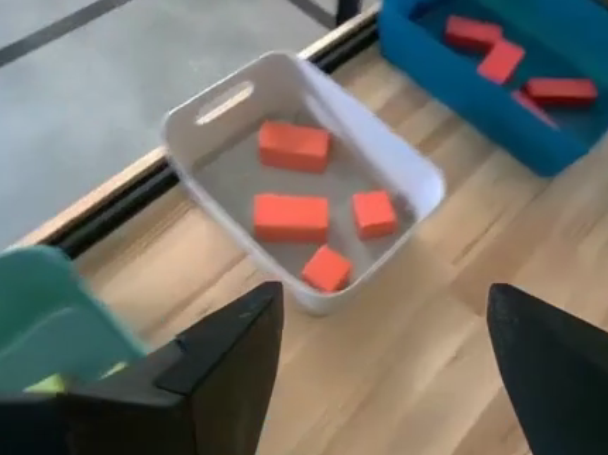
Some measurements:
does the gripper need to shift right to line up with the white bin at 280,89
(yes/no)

No.

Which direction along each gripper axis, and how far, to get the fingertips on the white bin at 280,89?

7.7 centimeters to the left, 3.2 centimeters up and 33.2 centimeters forward.

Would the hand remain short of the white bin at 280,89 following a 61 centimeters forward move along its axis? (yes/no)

No.

